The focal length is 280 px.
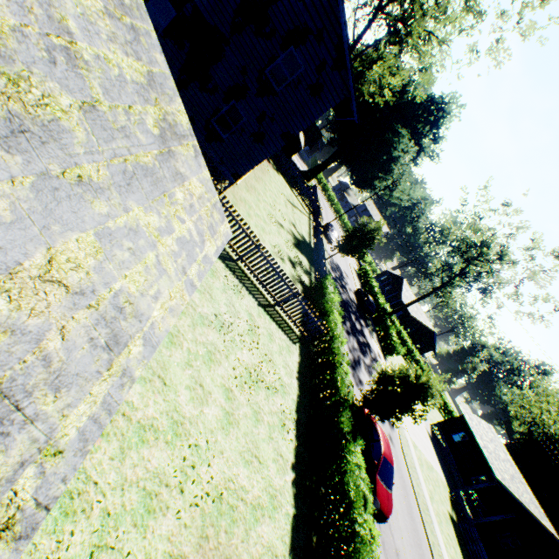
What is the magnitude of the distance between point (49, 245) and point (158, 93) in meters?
2.18

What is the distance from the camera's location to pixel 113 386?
1.60 metres

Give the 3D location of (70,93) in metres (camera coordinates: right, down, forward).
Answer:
(-1.29, -1.15, 1.73)

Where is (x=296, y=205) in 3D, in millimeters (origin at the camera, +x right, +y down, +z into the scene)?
(2083, -9028, 34188)

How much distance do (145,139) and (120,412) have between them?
19.0 ft

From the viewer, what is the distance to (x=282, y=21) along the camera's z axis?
40.2 feet

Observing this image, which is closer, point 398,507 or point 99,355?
point 99,355

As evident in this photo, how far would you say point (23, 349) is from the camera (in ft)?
3.96

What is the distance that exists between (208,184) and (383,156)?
151ft

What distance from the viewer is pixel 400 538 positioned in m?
14.0

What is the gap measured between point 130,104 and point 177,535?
7.52 m

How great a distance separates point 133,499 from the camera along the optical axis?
17.6 ft

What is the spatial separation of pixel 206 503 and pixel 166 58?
57.4 ft

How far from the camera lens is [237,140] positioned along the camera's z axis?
14.7 metres

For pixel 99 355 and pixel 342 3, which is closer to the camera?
pixel 99 355

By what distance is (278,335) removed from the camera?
13594 millimetres

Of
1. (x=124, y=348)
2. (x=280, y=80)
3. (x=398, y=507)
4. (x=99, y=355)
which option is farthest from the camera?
(x=280, y=80)

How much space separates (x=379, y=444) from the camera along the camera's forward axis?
44.8ft

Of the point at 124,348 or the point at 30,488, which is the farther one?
the point at 124,348

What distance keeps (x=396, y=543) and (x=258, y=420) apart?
10.9 metres

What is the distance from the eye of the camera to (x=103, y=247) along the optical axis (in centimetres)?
174

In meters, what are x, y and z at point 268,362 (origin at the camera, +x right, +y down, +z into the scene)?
(-0.45, 3.43, 11.48)

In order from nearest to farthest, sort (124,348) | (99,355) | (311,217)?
(99,355) → (124,348) → (311,217)
